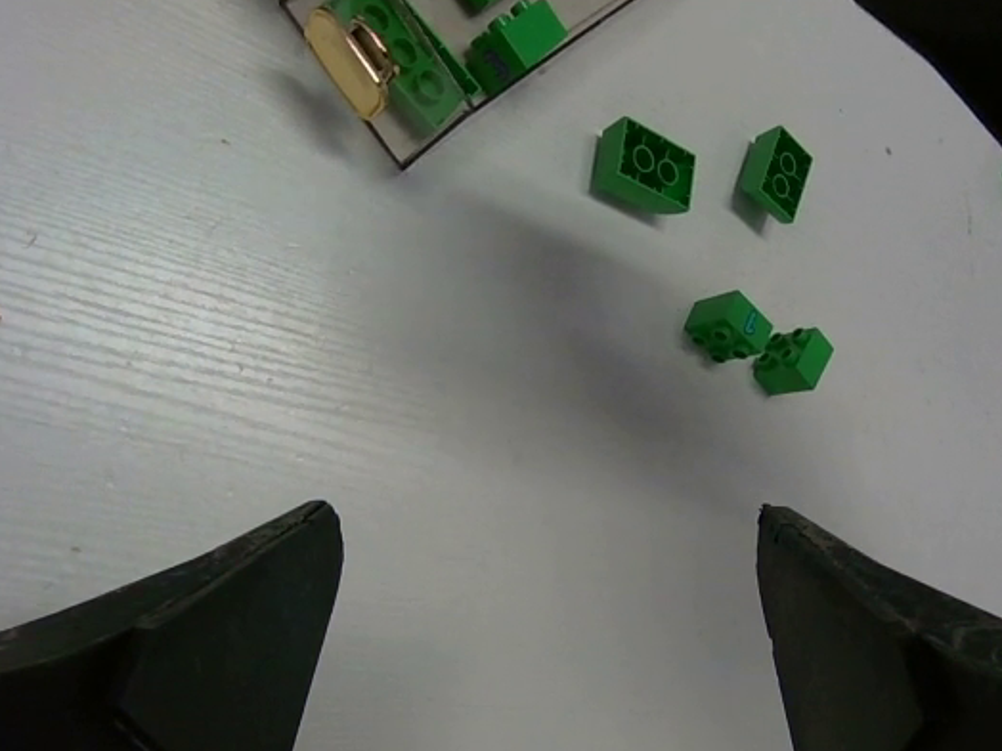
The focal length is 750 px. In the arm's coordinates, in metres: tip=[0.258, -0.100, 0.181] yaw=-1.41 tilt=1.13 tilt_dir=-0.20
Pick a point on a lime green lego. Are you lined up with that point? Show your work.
Lime green lego: pixel (792, 364)
Spot straight below the gripper: (295, 524)
Offset right in the image: about 0.253 m
Offset up in the image: about 0.089 m
Image right, in the arm's axes = (cos(yaw), sin(yaw)) = (cos(-1.41), sin(-1.41)) = (0.160, -0.987)
Image up, in the arm's axes = (-sin(yaw), cos(yaw)) = (0.987, 0.160)
Move = offset right * image right + offset up * image up = 0.253 * (0.160, -0.987) + 0.089 * (0.987, 0.160) = (0.128, -0.235) m
New position = tip + move = (0.258, -0.100) + (0.128, -0.235) = (0.386, -0.335) m
Length of the move = sqrt(0.128^2 + (-0.235)^2) = 0.268 m
Lined up (within 0.02 m)? 0.268 >= 0.02, so no
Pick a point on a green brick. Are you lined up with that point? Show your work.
Green brick: pixel (725, 323)
Spot straight below the gripper: (295, 524)
Offset right in the image: about 0.201 m
Offset up in the image: about 0.103 m
Image right, in the arm's axes = (cos(yaw), sin(yaw)) = (cos(-1.41), sin(-1.41)) = (0.160, -0.987)
Image up, in the arm's axes = (-sin(yaw), cos(yaw)) = (0.987, 0.160)
Move = offset right * image right + offset up * image up = 0.201 * (0.160, -0.987) + 0.103 * (0.987, 0.160) = (0.134, -0.182) m
New position = tip + move = (0.258, -0.100) + (0.134, -0.182) = (0.392, -0.282) m
Length of the move = sqrt(0.134^2 + (-0.182)^2) = 0.226 m
Lined up (within 0.02 m)? 0.226 >= 0.02, so no
